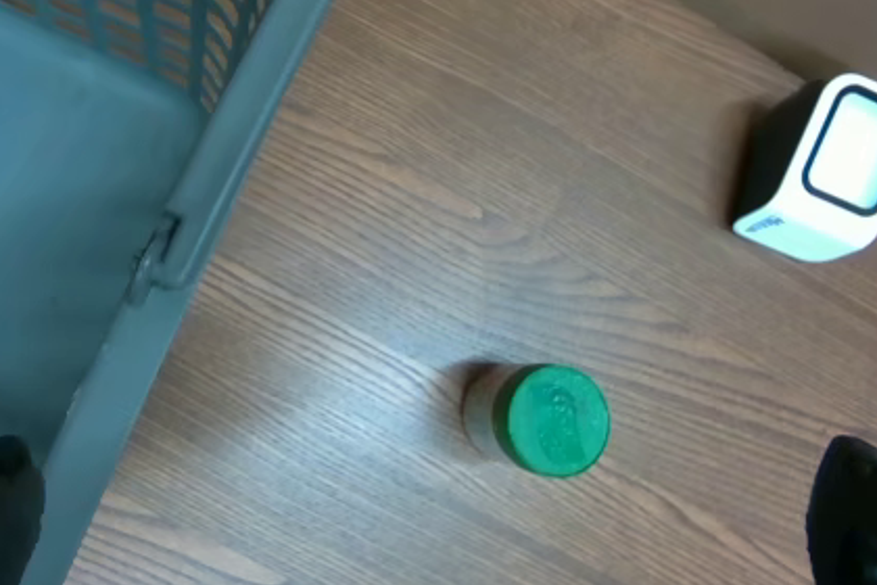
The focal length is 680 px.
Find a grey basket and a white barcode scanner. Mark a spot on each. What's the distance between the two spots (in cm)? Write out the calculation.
Grey basket: pixel (13, 30), depth ≈ 44.9 cm
White barcode scanner: pixel (834, 143), depth ≈ 48.9 cm
Difference across the image ≈ 57.9 cm
Depth difference = 48.9 − 44.9 = 4.0 cm
Total distance = √(difference across the image² + depth difference²) = √(57.9² + 4.0²) = 58.0 cm
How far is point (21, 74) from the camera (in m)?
0.448
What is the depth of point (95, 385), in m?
0.183
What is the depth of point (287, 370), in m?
0.455
